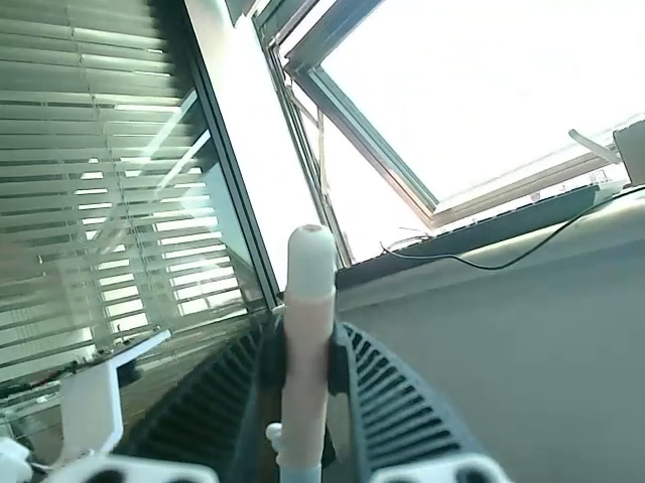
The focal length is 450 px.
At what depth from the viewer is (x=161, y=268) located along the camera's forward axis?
2.207 ft

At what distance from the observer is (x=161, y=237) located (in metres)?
0.685

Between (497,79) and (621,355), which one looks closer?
(621,355)

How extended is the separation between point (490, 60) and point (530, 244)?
379 millimetres

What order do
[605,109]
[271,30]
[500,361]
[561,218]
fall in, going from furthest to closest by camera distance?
[271,30] → [605,109] → [500,361] → [561,218]

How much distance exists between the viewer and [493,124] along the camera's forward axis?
2.321 feet

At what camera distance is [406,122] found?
80.5 cm

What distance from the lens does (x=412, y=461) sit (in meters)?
0.079

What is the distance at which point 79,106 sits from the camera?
26.05 inches

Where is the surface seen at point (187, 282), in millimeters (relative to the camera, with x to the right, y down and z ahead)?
(-223, 61, 689)

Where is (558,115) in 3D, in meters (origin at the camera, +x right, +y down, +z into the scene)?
(0.315, -0.179, 0.643)

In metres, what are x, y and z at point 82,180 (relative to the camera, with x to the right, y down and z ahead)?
(-0.357, -0.087, 0.644)

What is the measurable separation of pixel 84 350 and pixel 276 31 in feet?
1.938

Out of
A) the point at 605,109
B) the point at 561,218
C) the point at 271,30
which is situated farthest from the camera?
the point at 271,30

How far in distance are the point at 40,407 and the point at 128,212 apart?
0.275 meters

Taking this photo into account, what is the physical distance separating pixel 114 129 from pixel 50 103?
0.281 feet

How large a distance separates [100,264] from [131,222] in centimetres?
7.4

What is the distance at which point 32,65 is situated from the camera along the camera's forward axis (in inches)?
25.08

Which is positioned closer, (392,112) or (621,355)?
(621,355)

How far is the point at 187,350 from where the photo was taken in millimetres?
659

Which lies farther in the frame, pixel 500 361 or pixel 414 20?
pixel 414 20

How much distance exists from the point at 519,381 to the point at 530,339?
5.2 cm

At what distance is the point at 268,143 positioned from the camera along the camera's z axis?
0.791 meters
